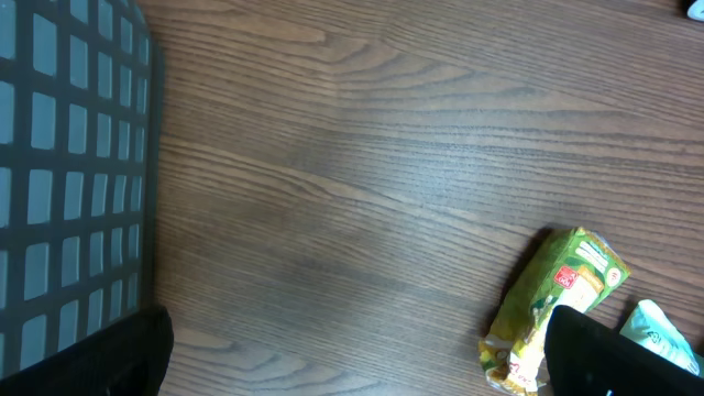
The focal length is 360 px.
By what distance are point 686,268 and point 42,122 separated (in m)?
0.473

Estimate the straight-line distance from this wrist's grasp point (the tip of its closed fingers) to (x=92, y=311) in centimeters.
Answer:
20.5

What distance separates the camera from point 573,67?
0.307 meters

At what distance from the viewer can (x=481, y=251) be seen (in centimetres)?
31.2

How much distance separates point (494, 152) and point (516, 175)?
0.091 feet

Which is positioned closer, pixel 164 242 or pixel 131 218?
pixel 131 218

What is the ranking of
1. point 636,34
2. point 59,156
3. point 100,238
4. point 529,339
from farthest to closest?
1. point 636,34
2. point 529,339
3. point 100,238
4. point 59,156

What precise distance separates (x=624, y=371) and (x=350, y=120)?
0.890ft

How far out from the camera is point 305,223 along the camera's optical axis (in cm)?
31.4

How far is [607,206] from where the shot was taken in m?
0.309

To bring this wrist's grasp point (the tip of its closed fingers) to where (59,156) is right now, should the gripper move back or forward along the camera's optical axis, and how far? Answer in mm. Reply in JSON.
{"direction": "forward", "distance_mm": 89}

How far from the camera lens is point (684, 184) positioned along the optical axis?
0.307 metres

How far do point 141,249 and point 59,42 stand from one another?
15.9 cm

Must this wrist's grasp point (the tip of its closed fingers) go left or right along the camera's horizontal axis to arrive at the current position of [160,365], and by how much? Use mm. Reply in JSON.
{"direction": "left", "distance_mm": 45}

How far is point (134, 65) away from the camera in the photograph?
255 mm

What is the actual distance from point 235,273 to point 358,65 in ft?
0.695

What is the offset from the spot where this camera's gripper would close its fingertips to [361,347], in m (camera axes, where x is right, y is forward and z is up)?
(0.008, 0.220, -0.097)

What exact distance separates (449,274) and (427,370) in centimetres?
8.8

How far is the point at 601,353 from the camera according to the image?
0.233 feet

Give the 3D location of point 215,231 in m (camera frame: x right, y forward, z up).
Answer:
(-0.122, 0.316, -0.029)

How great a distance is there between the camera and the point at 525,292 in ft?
0.923

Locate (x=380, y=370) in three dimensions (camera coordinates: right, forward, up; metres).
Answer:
(0.024, 0.316, -0.152)

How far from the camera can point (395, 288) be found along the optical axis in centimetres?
31.4

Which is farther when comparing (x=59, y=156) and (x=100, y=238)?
(x=100, y=238)

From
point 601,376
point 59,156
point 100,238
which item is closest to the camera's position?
point 601,376

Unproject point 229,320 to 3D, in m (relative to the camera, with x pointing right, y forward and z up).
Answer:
(-0.111, 0.317, -0.108)
